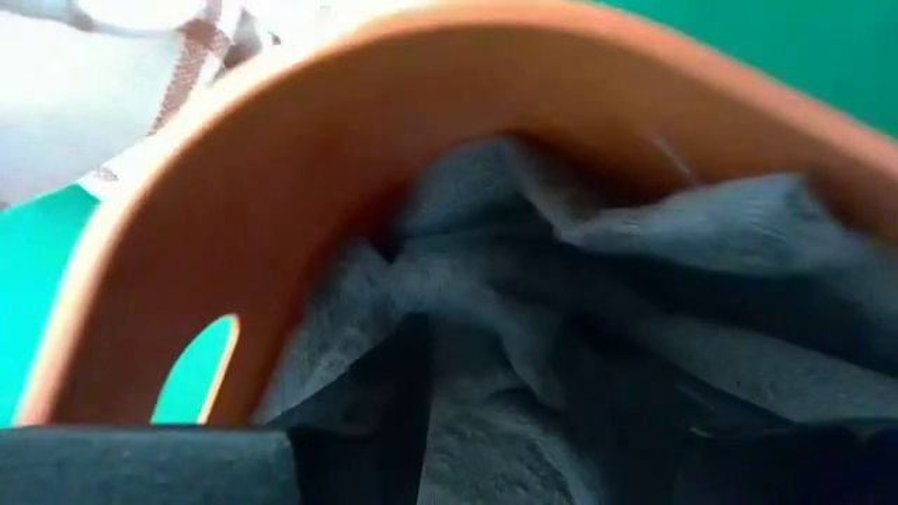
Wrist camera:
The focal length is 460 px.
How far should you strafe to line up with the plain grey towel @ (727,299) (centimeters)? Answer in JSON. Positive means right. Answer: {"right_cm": 4.7}
